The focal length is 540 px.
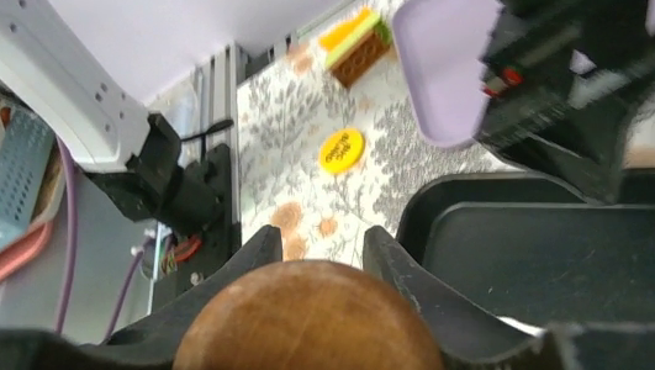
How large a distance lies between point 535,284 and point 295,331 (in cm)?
32.3

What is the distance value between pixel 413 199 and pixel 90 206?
0.553 metres

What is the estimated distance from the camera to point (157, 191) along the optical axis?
0.497 m

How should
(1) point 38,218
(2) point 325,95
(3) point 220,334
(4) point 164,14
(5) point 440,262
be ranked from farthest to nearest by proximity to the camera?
(1) point 38,218 > (4) point 164,14 > (2) point 325,95 > (5) point 440,262 > (3) point 220,334

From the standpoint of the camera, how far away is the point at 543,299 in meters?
0.344

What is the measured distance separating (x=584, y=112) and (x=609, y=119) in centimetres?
1.1

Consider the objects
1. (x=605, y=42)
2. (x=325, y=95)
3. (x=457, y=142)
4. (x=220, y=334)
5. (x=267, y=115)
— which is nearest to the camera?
(x=220, y=334)

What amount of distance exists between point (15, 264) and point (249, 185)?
45.5 centimetres

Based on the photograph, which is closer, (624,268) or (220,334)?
(220,334)

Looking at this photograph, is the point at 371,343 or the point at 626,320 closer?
the point at 371,343

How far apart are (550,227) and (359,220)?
0.532ft

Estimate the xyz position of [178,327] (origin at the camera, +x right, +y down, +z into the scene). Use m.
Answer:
(-0.022, 0.021, 0.079)

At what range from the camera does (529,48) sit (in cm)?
23.8

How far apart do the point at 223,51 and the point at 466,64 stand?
1.399ft

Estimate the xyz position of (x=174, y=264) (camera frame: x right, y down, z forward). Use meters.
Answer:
(-0.166, 0.086, 0.581)

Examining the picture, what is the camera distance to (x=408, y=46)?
0.544 metres

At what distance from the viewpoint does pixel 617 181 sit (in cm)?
25.8

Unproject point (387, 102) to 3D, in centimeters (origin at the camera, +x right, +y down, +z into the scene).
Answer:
(6.0, -8.1, 52.6)

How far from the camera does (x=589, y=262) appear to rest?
33.9cm

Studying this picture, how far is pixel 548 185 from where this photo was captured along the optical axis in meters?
0.364

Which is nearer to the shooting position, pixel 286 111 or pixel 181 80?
pixel 286 111

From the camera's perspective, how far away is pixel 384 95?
535 mm

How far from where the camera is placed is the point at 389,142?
49.6 centimetres
